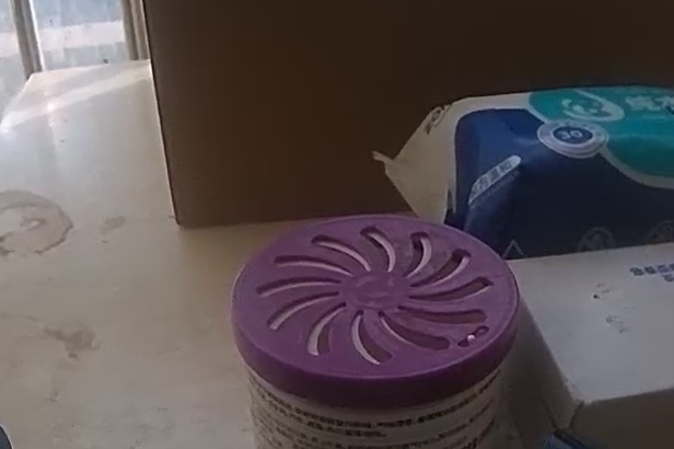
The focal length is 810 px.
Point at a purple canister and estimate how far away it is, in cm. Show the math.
Location: (373, 331)
Opposite edges: (250, 389), (508, 352)
Size in the image = √((508 − 250)² + (389 − 352)²) = 261 px
Real size ≈ 7.0 cm
Distance = focal length × real size ÷ size in the image = 810 × 7.0 ÷ 261 = 21.7 cm
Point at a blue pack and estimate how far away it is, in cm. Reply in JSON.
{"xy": [580, 168], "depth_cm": 26.4}
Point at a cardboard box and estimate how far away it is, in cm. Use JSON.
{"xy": [318, 10], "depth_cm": 32.3}
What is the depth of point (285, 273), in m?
0.23
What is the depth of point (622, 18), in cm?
32.0
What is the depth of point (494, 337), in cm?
20.3
